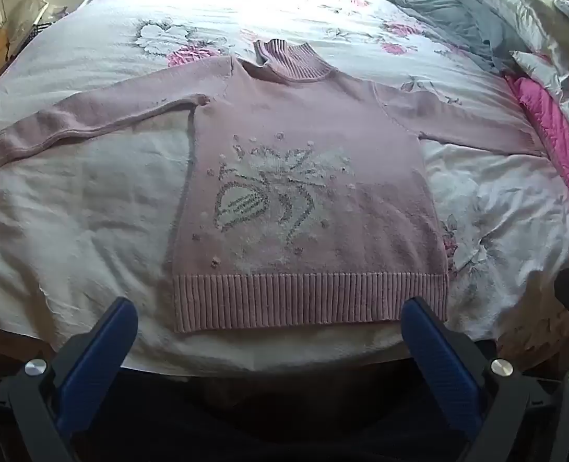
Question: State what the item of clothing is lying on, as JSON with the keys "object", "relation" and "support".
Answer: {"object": "sweater", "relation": "on", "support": "bed"}

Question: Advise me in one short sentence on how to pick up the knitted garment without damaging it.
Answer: Grip a broad fold of the fabric gently and lift slowly so the knit doesn't stretch or snag.

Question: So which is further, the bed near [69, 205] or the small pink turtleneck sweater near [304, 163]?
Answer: small pink turtleneck sweater

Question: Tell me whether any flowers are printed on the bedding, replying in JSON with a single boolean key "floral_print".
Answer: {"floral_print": true}

